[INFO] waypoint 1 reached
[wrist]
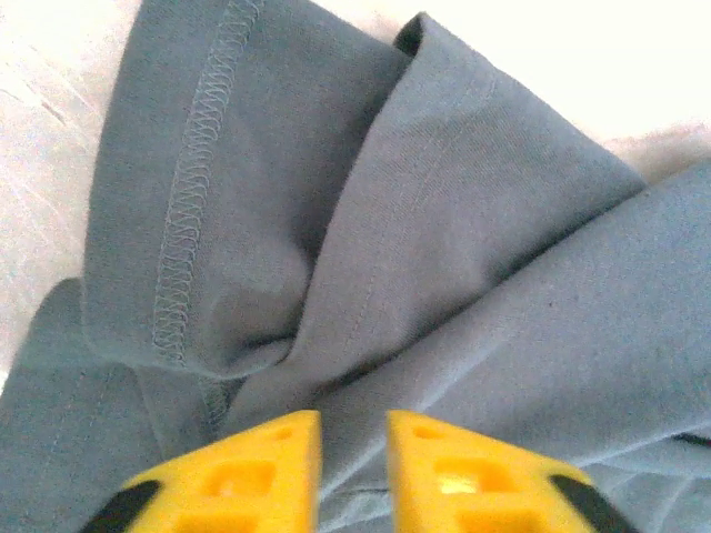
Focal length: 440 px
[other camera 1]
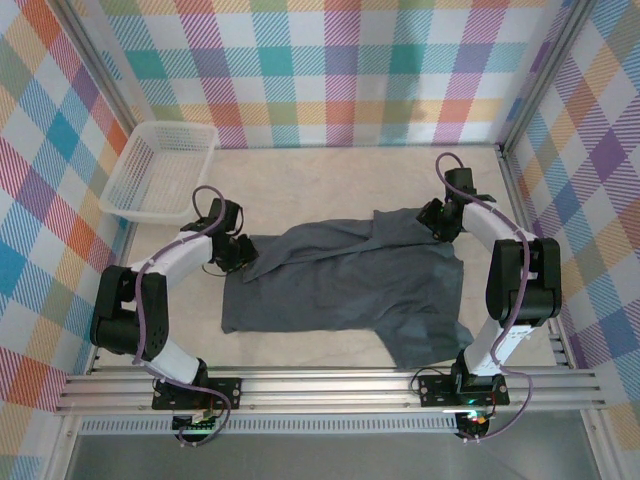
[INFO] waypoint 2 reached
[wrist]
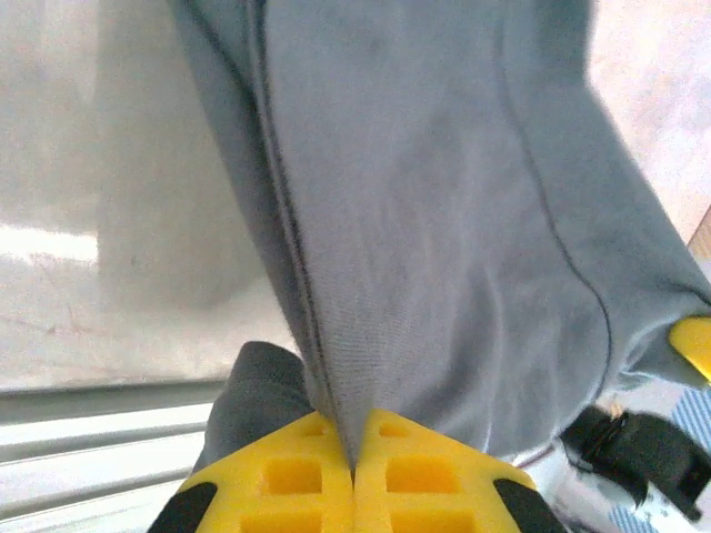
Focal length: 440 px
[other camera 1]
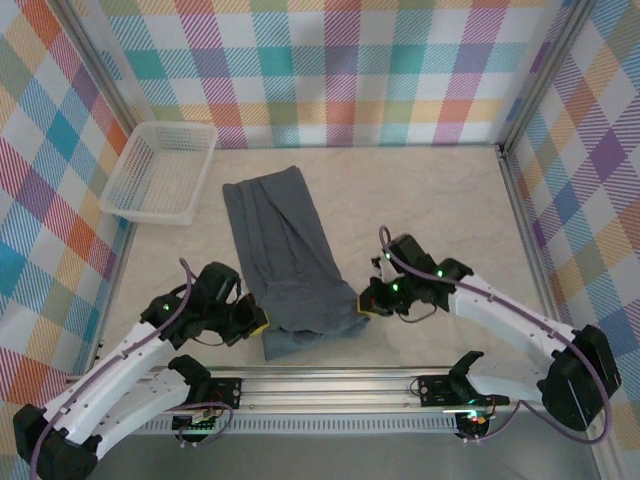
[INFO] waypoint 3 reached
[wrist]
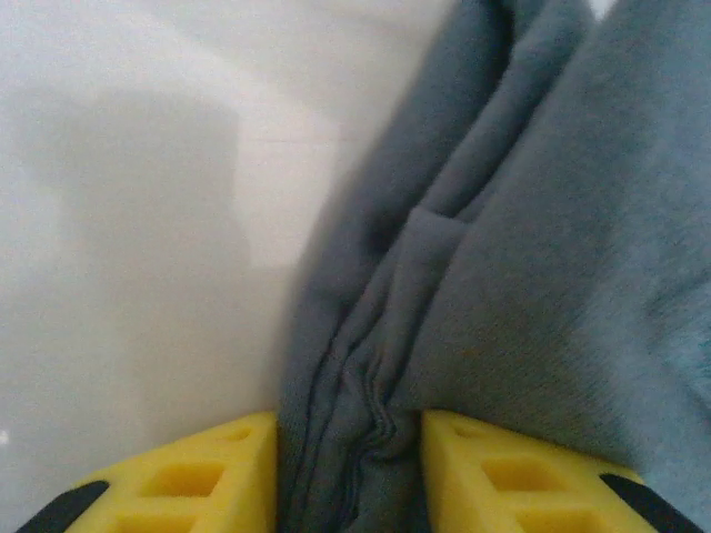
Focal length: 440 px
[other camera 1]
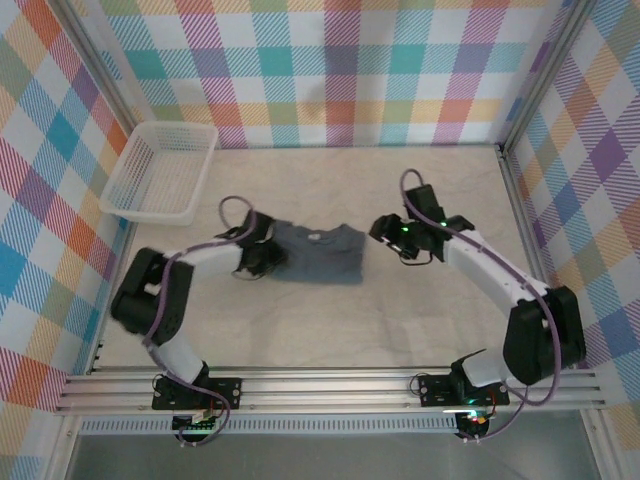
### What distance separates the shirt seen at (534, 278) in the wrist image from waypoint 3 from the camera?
0.069m

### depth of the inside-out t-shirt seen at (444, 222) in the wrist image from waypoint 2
0.224m

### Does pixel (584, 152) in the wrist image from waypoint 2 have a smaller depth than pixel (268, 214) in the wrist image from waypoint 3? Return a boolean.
false

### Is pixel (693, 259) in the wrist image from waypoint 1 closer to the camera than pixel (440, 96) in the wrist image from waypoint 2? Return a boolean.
true

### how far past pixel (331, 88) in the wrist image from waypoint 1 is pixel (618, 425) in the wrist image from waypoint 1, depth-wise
0.031m

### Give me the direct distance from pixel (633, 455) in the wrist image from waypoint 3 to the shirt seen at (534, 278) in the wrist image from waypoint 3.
0.031m

